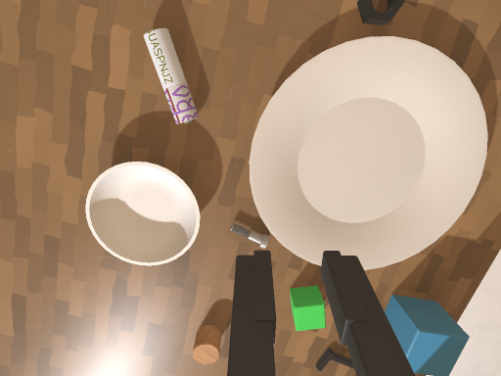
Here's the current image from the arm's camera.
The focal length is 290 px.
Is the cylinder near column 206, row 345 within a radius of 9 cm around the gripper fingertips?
no
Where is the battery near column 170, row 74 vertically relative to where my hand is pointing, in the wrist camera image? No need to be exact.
6 cm up
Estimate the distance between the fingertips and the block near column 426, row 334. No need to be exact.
21 cm
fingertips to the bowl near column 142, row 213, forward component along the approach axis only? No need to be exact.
13 cm
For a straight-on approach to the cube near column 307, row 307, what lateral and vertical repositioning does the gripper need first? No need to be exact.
3 cm right / 14 cm down
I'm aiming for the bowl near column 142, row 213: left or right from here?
left
